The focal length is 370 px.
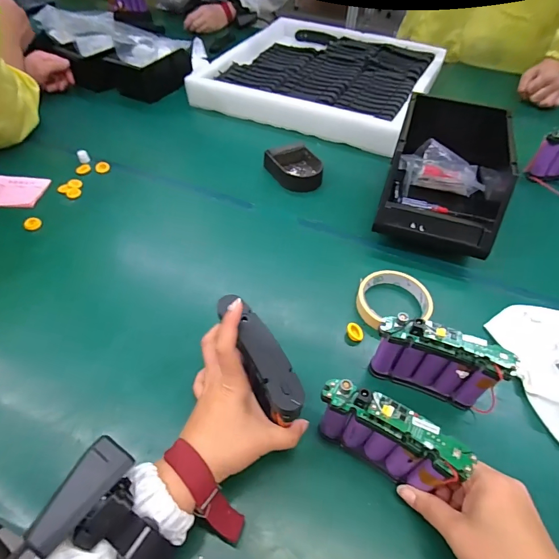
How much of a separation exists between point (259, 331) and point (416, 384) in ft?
0.611

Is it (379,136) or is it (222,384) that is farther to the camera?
(379,136)

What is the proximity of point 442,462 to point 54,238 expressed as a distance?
568 mm

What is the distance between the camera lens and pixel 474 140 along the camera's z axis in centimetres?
59.6

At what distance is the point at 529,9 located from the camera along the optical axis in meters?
0.833

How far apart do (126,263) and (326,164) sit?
402mm

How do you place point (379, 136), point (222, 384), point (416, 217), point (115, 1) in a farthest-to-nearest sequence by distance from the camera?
point (115, 1)
point (379, 136)
point (416, 217)
point (222, 384)

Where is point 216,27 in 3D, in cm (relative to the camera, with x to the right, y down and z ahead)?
(-18.6, -74.7, 110.1)

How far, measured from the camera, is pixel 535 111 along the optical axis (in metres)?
0.862

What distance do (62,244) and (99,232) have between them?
5.5cm

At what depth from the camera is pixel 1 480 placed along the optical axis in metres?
0.333

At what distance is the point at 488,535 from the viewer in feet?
0.854

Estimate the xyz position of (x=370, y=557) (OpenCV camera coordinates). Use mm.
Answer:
(73, 225, 301)

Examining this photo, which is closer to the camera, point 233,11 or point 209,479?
point 209,479

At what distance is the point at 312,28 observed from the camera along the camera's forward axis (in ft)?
3.425

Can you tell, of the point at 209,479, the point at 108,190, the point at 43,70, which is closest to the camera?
the point at 209,479

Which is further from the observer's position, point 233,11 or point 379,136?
point 233,11

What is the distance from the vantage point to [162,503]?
0.260 m

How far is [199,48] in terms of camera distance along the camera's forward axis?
970mm

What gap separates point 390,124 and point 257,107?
0.261m

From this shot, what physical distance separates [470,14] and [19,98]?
39.86 inches

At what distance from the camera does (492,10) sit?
2.882 feet

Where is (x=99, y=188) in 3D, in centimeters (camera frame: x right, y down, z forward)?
(-29.8, -15.0, 61.4)
